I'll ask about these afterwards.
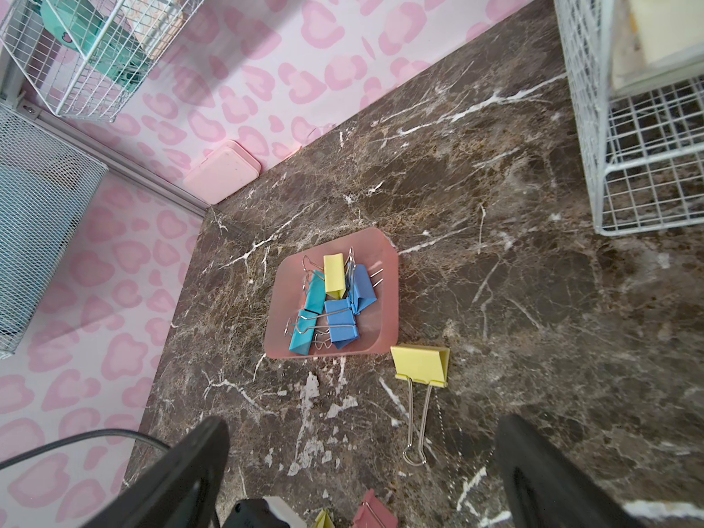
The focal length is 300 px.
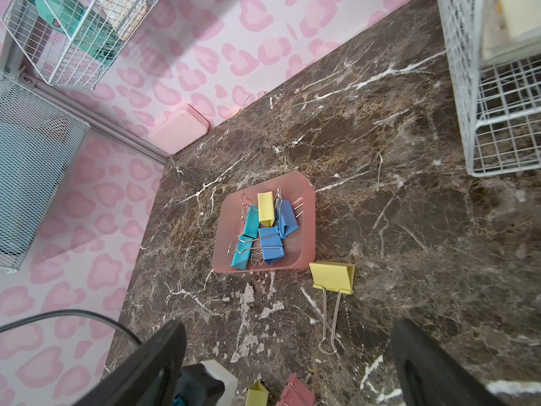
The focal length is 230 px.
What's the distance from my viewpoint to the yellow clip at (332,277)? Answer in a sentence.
The z-distance from the camera to the yellow clip at (332,277) is 26.9 centimeters.
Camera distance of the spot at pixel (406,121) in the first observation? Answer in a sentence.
The distance from the camera to the spot at pixel (406,121) in the first observation is 43.4 centimeters.
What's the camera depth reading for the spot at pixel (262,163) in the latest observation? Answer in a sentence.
The spot at pixel (262,163) in the latest observation appears at a camera distance of 46.3 centimeters.
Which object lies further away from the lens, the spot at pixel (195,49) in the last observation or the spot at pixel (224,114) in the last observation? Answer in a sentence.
Of the pair the spot at pixel (195,49) in the last observation and the spot at pixel (224,114) in the last observation, the one farther out is the spot at pixel (224,114) in the last observation.
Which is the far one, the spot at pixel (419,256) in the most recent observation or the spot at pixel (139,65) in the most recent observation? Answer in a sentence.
Between the spot at pixel (419,256) in the most recent observation and the spot at pixel (139,65) in the most recent observation, the one lying at greater depth is the spot at pixel (139,65) in the most recent observation.
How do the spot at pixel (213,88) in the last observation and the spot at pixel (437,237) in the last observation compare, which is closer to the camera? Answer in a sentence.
Out of the spot at pixel (213,88) in the last observation and the spot at pixel (437,237) in the last observation, closest to the camera is the spot at pixel (437,237) in the last observation.
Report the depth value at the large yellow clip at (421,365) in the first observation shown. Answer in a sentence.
The z-distance from the camera to the large yellow clip at (421,365) in the first observation shown is 27.2 centimeters.
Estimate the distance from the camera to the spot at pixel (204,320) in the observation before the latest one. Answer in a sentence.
The spot at pixel (204,320) in the observation before the latest one sits 59.4 centimeters from the camera.
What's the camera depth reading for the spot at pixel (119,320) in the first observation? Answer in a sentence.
The camera sees the spot at pixel (119,320) in the first observation at a depth of 65.2 centimeters.
